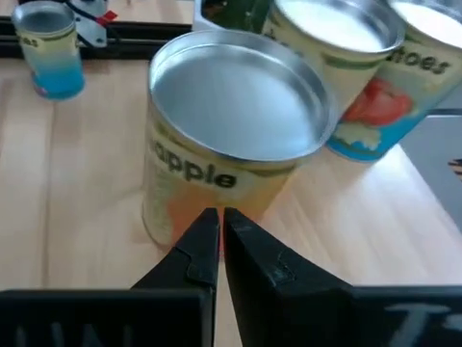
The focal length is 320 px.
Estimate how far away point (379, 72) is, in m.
0.188
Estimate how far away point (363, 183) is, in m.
0.228
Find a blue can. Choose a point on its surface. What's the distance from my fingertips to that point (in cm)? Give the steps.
Where the fingertips would meet: at (227, 227), depth: about 10.9 cm
Blue can: at (42, 18), depth: about 35.9 cm
Ahead = object depth - fingertip depth = 35.9 - 10.9 = 25.0 cm
Right of the fingertips: about -18.7 cm
Down from the fingertips: about -19.6 cm
Straight-line distance = sqrt(ahead^2 + right^2 + down^2) = sqrt(25.0^2 + (-18.7)^2 + (-19.6)^2) = 36.9 cm
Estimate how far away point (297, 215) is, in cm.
20.4
